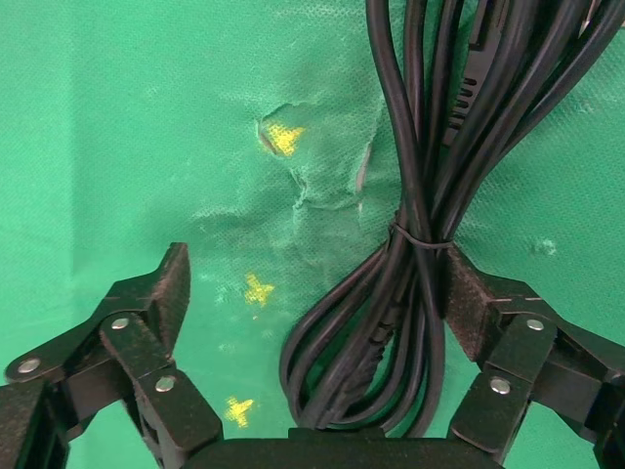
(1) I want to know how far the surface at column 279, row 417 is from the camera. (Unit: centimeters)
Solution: Roughly 18.5 centimeters
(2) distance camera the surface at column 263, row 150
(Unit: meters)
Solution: Roughly 0.147 meters
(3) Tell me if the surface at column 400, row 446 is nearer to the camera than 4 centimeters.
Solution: No
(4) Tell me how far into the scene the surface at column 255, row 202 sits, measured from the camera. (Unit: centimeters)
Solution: Roughly 15.3 centimeters
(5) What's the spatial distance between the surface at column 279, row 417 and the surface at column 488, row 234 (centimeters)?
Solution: Roughly 11.6 centimeters
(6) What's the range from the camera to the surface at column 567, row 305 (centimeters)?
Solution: Roughly 15.5 centimeters
